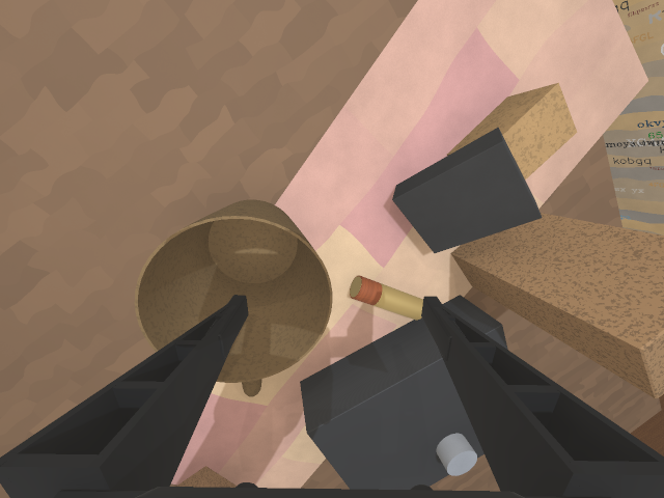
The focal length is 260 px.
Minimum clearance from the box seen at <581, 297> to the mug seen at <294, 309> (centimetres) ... 13.8
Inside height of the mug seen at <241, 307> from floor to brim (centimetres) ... 9.6
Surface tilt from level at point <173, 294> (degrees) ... 86
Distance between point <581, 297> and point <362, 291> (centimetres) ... 13.6
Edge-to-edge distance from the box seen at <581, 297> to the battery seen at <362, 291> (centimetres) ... 4.8
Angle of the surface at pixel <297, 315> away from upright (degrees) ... 4
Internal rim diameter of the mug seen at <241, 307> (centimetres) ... 7.9
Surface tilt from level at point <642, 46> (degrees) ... 90
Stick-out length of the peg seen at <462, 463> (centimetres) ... 1.6
